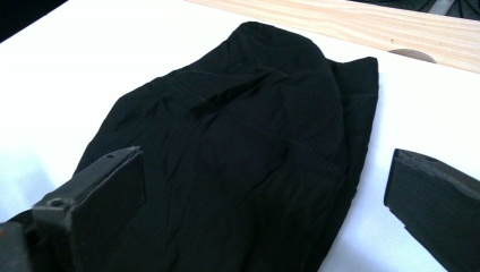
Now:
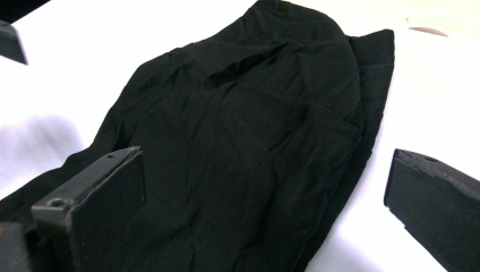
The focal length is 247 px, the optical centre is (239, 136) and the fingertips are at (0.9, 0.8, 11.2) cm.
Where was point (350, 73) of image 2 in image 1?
[333, 106]
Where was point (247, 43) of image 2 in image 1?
[230, 70]
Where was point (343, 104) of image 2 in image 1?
[325, 142]
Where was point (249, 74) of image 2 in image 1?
[231, 105]
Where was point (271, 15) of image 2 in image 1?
[255, 39]
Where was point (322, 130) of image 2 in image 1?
[304, 170]
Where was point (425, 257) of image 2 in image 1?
out of view
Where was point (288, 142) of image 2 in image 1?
[270, 182]
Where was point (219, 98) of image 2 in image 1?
[200, 131]
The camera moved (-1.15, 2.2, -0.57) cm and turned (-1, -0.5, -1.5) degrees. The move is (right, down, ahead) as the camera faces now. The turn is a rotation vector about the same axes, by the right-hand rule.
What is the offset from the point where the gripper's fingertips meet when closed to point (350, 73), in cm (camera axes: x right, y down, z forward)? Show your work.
In image 1: (333, 106)
Lens distortion: small
With the camera's turn undone = (333, 106) rotated by (1, 0.5, 1.5) degrees = (337, 104)
Disparity in y = 104 - 73 = 31 px
Pixels from centre = 104 - 136 = -32 px
Depth = (focal length · move down - pixels from centre · move ahead) / disparity = (247 · 2.2 - (-32) · (-0.57)) / 31 = (543.4 - 18.24) / 31 = 525.16 / 31 = 16.9 cm
Right of the camera = (x - centre x) · depth / focal length = (350 - 239) · 16.9 / 247 = 7.6 cm
Down from the camera = (y - centre y) · depth / focal length = (73 - 136) · 16.9 / 247 = -4.3 cm
Offset = (right, down, depth) - fingertips = (7.6, -4.3, 16.9) - (0.9, 0.8, 11.2) = (6.7, -5.1, 5.7) cm
Between the fingers? no
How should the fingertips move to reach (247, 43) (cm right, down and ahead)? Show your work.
In image 1: (230, 70)
Lens distortion: small
With the camera's turn undone = (230, 70) rotated by (1, 0.5, 1.5) degrees = (234, 65)
Disparity in y = 65 - 43 = 22 px
Pixels from centre = 65 - 136 = -71 px
Depth = (focal length · move down - pixels from centre · move ahead) / disparity = (247 · 2.2 - (-71) · (-0.57)) / 22 = (543.4 - 40.47) / 22 = 502.93 / 22 = 22.9 cm
Right of the camera = (x - centre x) · depth / focal length = (247 - 239) · 22.9 / 247 = 0.7 cm
Down from the camera = (y - centre y) · depth / focal length = (43 - 136) · 22.9 / 247 = -8.6 cm
Offset = (right, down, depth) - fingertips = (0.7, -8.6, 22.9) - (0.9, 0.8, 11.2) = (-0.2, -9.4, 11.7) cm
Between the fingers? no
